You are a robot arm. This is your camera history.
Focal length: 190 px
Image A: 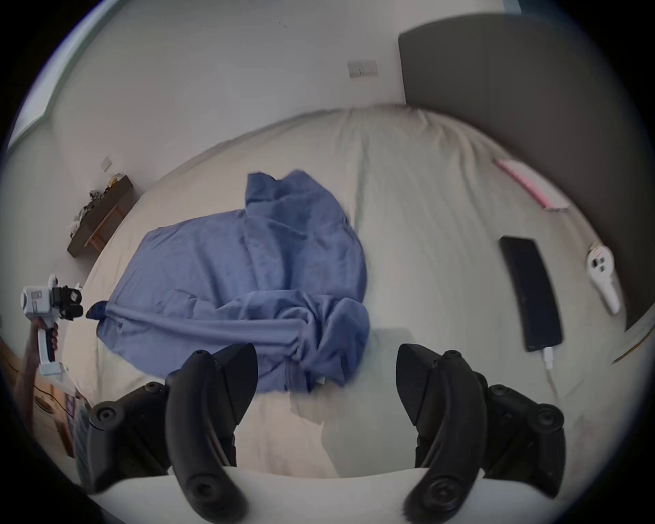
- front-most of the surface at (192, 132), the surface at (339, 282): surface at (339, 282)
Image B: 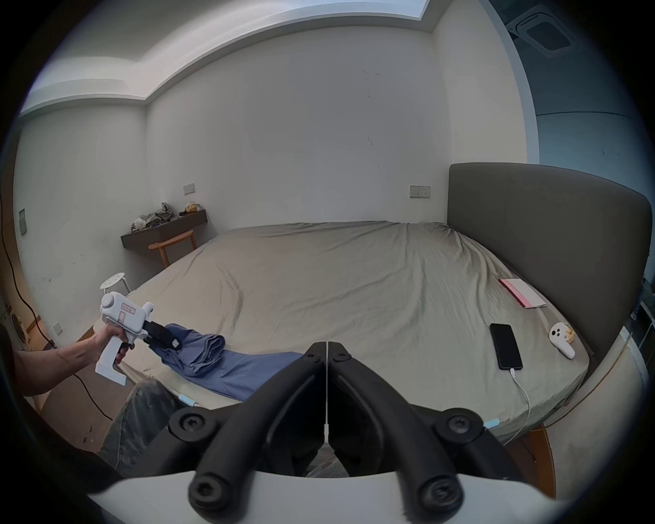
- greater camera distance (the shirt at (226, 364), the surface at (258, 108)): surface at (258, 108)
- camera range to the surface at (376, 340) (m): 0.45
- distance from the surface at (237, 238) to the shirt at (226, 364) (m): 1.17
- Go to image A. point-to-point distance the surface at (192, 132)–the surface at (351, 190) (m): 1.35
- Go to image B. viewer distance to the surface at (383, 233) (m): 1.23
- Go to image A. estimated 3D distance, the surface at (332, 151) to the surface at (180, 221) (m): 0.45
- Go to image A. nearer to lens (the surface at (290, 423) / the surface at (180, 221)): surface at (290, 423)
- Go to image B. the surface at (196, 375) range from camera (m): 0.33
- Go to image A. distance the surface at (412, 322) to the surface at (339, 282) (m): 0.09
